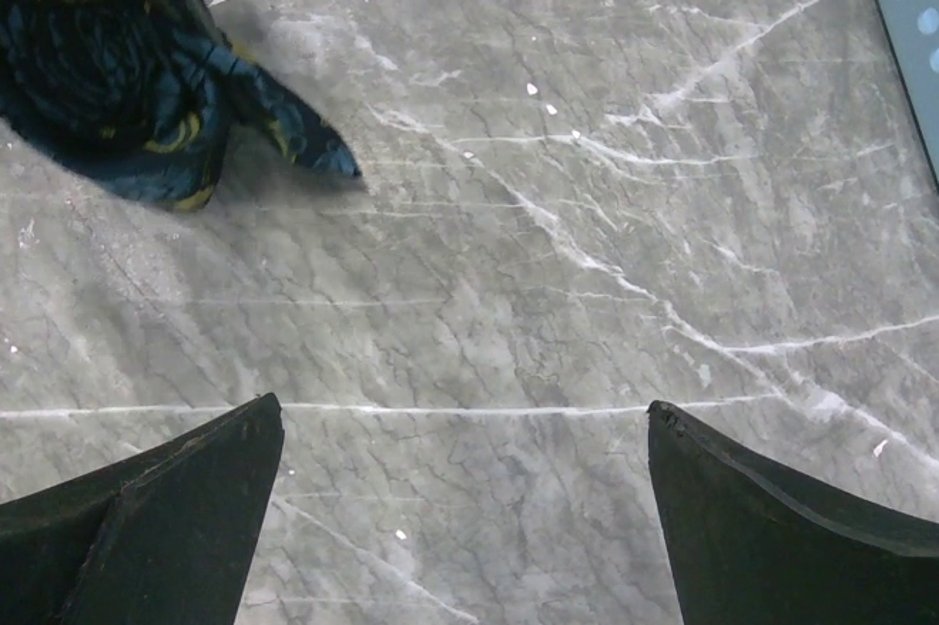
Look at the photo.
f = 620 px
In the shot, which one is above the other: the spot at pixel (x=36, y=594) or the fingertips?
the fingertips
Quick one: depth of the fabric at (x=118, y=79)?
around 7 inches
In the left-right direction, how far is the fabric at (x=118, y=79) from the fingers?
left: 4 inches
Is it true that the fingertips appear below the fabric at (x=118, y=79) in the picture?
yes
